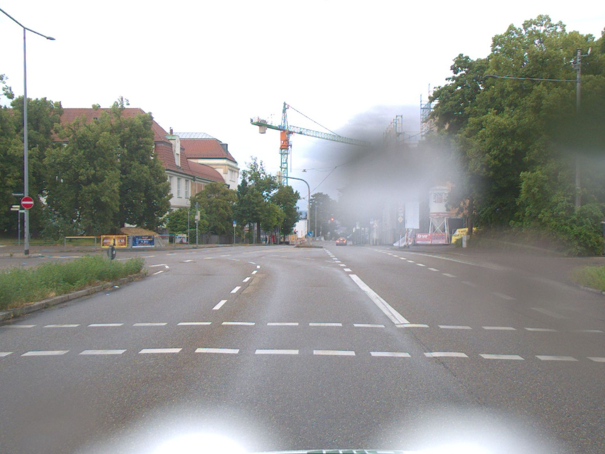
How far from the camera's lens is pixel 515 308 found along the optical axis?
477 inches

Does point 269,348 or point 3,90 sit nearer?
point 269,348

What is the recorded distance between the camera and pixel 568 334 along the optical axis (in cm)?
924

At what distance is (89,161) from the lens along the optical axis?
167ft

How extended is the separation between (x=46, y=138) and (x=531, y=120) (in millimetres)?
44842

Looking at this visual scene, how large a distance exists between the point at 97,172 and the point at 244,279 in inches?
1468

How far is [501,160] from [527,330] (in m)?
31.5

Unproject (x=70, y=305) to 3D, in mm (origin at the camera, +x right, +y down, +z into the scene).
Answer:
(-4698, 1505, 12557)

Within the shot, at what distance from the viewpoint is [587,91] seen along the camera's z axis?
36697mm

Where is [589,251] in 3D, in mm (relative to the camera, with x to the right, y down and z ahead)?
(15746, 1292, 33007)

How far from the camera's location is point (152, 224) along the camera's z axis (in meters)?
61.1

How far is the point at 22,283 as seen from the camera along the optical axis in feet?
39.9

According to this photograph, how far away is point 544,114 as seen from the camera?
3574 centimetres

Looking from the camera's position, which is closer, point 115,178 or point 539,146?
point 539,146

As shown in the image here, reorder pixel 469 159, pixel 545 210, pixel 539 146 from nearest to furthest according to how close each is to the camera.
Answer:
pixel 545 210
pixel 539 146
pixel 469 159

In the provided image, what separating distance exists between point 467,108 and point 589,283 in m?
27.2

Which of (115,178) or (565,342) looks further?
(115,178)

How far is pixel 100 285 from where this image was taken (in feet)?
50.2

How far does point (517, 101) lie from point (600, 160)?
21.7 ft

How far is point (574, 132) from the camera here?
36.0m

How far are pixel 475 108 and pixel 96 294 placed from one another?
1337 inches

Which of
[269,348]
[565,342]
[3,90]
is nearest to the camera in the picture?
[269,348]

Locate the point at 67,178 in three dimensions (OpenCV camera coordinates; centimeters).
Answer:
(-1863, -369, 4903)
